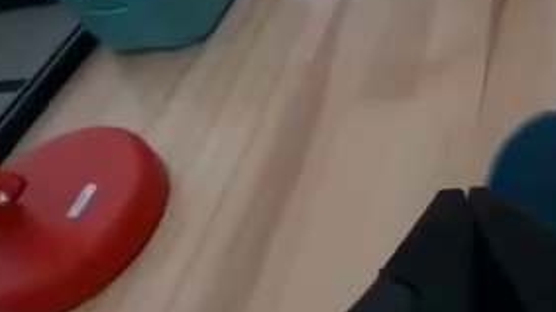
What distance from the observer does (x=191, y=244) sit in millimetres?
418

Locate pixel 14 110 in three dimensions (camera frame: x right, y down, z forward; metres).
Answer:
(-0.218, -0.040, 0.588)

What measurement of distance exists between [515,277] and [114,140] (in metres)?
0.431

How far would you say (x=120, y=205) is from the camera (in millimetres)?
430

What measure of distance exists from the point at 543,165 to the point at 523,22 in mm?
198

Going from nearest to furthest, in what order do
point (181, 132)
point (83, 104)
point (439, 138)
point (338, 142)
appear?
point (439, 138) < point (338, 142) < point (181, 132) < point (83, 104)

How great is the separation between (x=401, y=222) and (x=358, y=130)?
86 millimetres

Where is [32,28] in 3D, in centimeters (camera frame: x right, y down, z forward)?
(-99.0, -53.3, 281.4)

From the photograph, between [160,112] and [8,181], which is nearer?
[8,181]

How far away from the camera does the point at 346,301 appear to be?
344 millimetres

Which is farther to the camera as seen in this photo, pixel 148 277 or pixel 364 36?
pixel 364 36

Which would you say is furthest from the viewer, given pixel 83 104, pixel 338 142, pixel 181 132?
pixel 83 104

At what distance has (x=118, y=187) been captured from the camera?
0.440 m

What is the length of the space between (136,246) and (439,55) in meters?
0.240

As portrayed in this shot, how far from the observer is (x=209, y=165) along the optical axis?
46.3 centimetres

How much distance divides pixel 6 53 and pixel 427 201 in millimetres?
2672

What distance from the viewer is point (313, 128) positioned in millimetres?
446

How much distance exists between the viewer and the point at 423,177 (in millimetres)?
377

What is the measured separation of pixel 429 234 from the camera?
0.276 feet

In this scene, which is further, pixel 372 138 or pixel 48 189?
pixel 48 189

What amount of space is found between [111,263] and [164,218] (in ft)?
0.145

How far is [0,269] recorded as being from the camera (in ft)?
1.417

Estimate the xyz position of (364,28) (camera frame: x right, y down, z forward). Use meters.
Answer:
(0.070, -0.102, 0.503)
